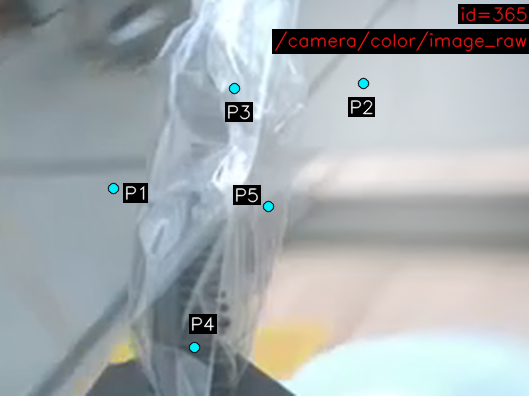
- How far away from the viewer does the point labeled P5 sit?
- 0.09m
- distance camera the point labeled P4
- 0.09m
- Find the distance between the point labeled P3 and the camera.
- 0.09m
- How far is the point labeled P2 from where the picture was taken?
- 3.29m
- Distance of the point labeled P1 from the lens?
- 3.10m
